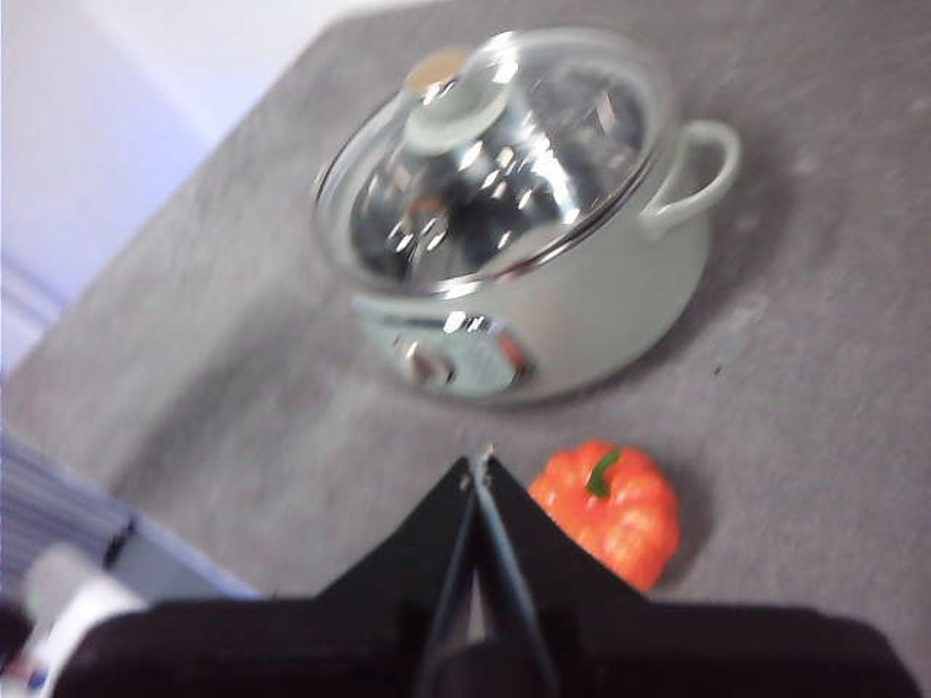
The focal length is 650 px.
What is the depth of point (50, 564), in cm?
54.9
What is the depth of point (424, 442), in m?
0.474
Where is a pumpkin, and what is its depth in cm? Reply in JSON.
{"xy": [613, 506], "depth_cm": 33.3}
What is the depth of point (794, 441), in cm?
36.8
